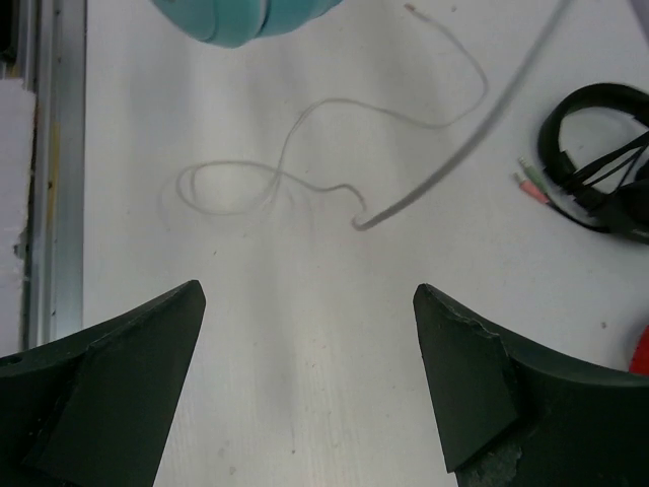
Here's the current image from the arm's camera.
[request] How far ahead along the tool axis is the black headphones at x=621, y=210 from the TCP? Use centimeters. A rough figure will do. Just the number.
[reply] 19
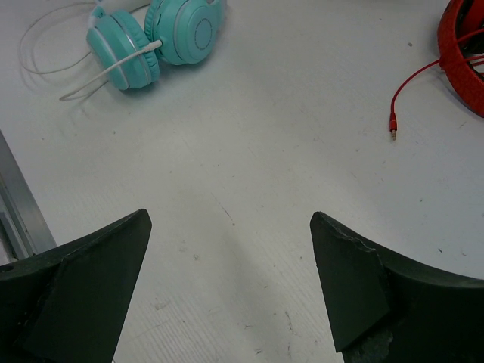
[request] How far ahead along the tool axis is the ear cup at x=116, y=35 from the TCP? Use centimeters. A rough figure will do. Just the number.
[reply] 22
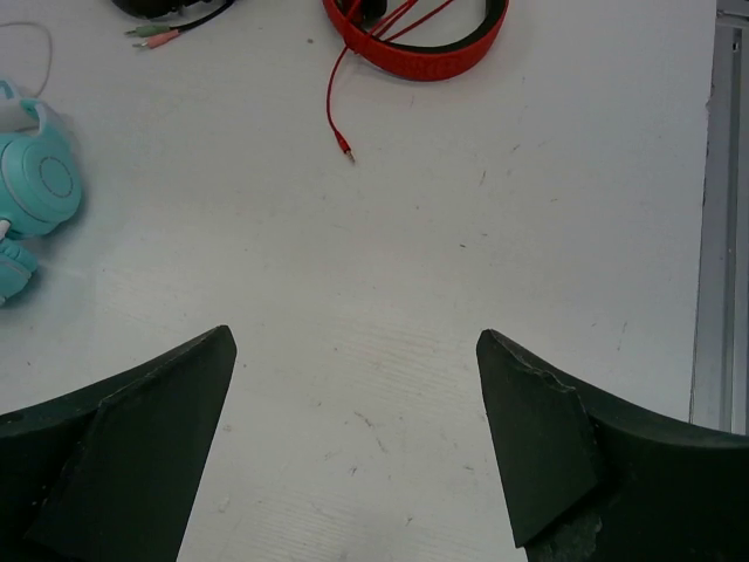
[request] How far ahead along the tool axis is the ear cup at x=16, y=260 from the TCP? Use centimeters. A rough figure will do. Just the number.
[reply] 15
